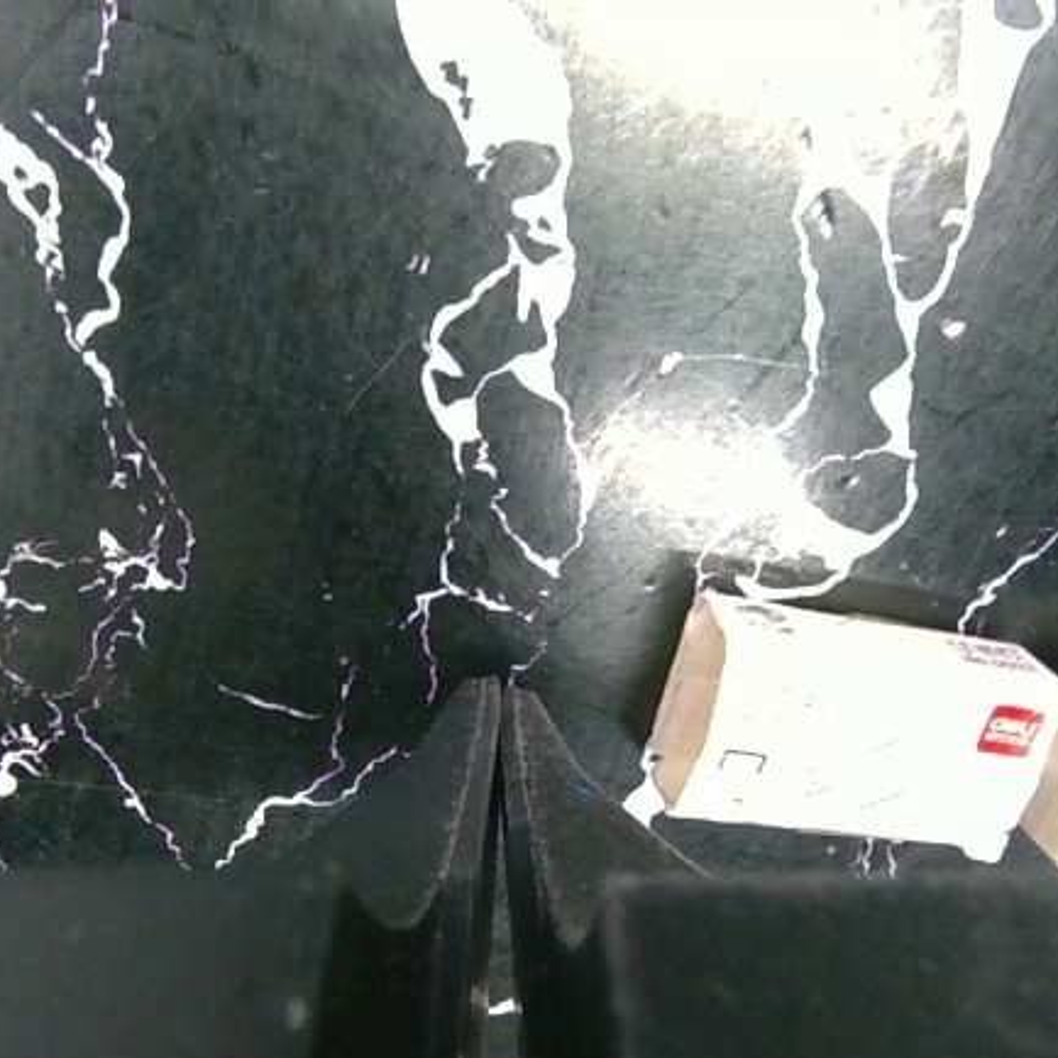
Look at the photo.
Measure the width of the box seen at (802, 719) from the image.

About 3.2 cm.

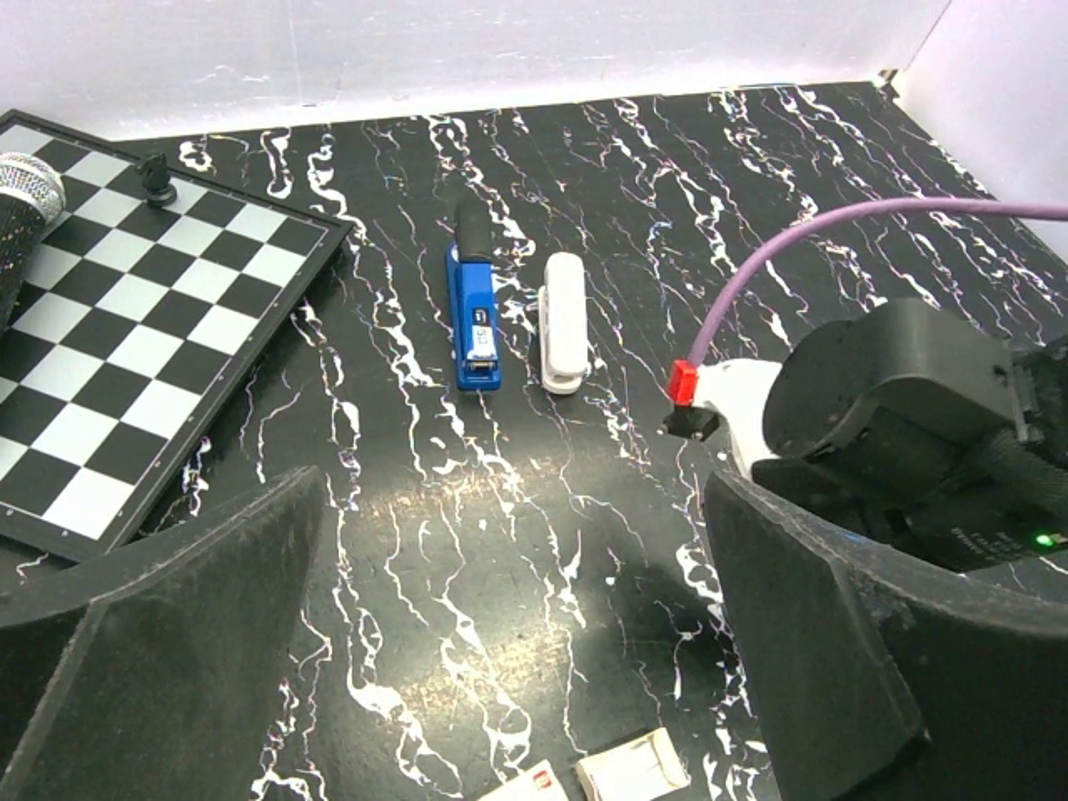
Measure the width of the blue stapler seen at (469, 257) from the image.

About 3.2 cm.

